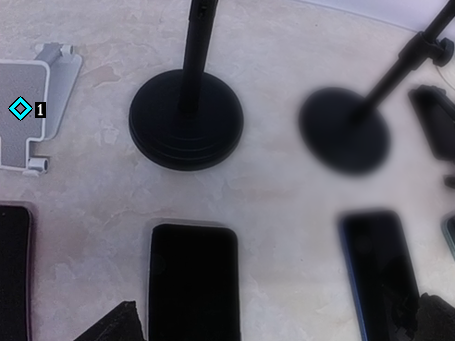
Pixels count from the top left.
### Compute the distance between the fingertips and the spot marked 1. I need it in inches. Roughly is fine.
10 inches

